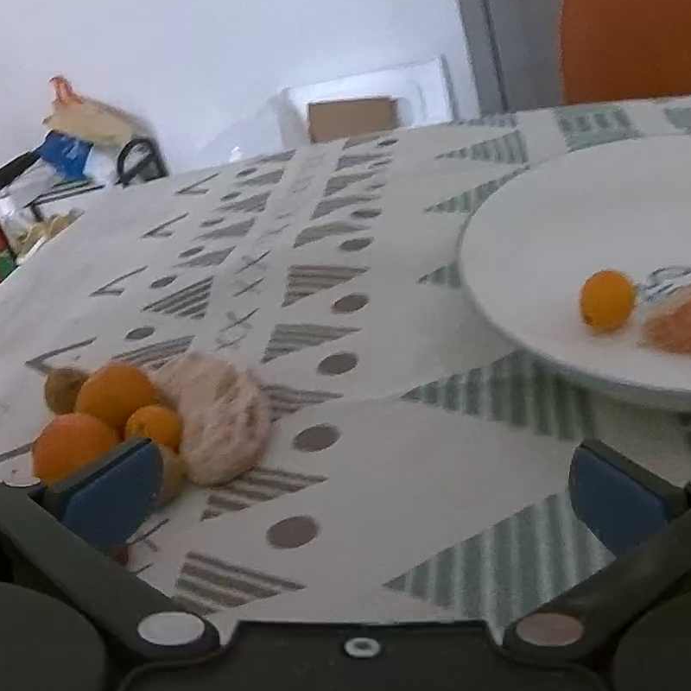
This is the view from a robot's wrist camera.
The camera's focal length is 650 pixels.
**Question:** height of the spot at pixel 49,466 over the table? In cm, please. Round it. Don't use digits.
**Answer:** Three centimetres

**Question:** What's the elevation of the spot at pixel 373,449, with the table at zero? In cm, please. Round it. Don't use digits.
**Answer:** Zero centimetres

